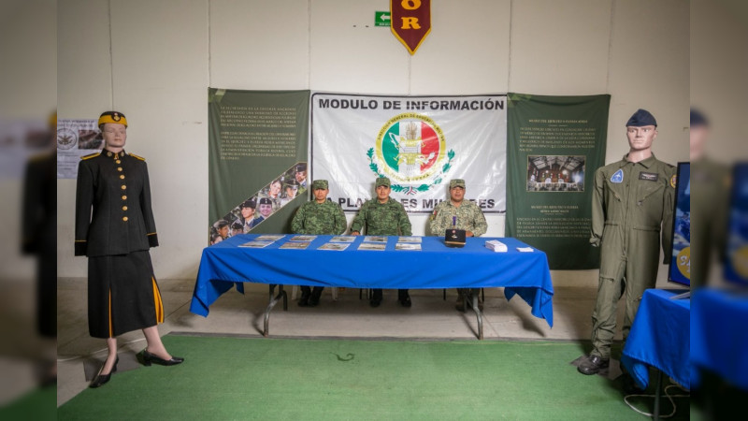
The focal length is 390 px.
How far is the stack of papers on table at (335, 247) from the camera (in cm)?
268.9
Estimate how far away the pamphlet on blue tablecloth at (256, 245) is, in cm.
270.7
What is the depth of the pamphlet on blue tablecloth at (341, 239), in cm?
302.1
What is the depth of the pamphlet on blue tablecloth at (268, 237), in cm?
301.8
